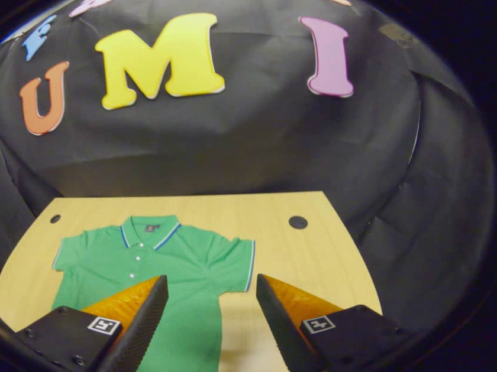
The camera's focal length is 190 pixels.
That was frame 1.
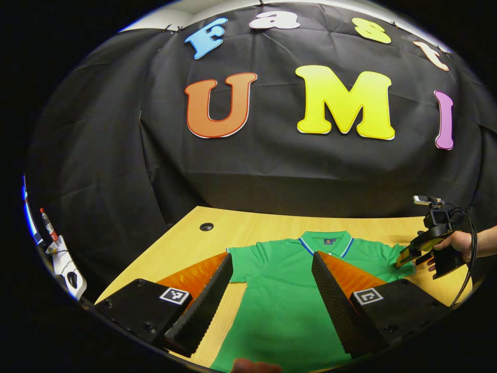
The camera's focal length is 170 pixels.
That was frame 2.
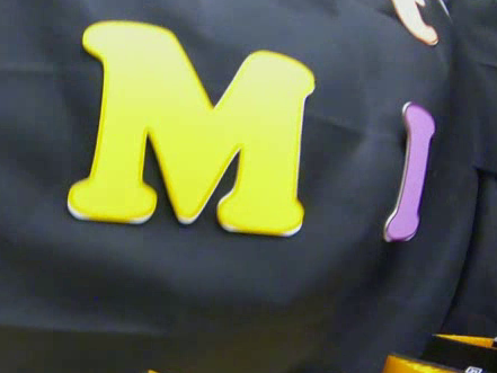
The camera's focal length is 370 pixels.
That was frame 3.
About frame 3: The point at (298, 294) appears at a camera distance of 0.555 meters.
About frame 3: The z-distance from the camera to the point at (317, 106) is 0.562 meters.
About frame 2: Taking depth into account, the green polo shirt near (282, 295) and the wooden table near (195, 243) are 0.313 meters apart.
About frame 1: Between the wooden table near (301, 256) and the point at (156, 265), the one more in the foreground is the point at (156, 265).
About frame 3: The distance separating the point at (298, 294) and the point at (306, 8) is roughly 0.540 meters.
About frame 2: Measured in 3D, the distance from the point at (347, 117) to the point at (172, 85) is 0.716 meters.
